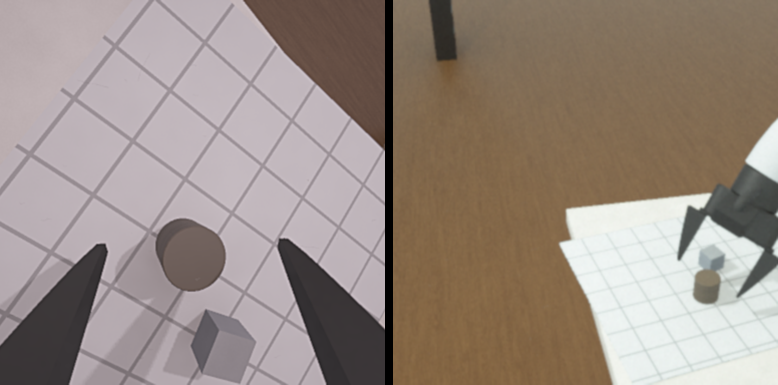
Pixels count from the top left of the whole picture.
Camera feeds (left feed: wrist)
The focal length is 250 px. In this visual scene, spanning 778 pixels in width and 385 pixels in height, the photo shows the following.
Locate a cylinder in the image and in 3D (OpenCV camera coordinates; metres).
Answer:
(190, 255), at (-0.001, 0.034, 0.137)

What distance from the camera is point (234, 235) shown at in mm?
181

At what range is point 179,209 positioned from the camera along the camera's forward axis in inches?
6.71

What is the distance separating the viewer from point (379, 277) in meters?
0.216

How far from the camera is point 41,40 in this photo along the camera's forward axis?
0.149 metres

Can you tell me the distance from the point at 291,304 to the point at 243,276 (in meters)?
0.047

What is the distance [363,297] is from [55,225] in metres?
0.245

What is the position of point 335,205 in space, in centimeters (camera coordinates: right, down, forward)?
(11.5, 1.0, 20.3)

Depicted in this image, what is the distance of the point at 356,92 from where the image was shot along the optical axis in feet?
4.226

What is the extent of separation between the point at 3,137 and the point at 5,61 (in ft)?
0.142

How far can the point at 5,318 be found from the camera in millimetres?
146

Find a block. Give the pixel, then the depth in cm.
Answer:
[223,347], 15.2 cm

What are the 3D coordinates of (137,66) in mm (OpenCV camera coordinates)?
(-36, -81, 161)

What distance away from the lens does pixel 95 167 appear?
156 mm

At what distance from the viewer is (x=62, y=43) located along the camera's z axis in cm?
15.2

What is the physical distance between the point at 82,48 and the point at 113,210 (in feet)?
0.336
